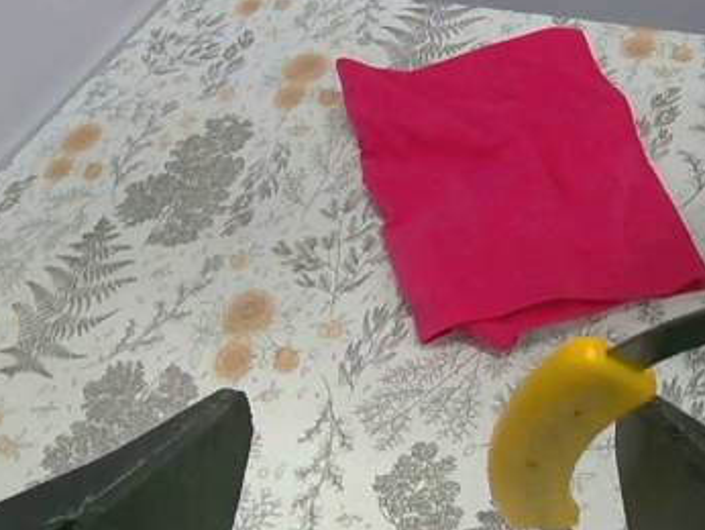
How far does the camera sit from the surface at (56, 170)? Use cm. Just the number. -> 76.1
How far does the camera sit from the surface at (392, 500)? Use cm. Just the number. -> 46.6
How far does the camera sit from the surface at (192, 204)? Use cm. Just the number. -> 68.0
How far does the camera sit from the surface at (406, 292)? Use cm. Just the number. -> 54.5
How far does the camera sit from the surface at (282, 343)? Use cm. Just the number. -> 56.2
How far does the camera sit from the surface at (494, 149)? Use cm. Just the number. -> 59.0
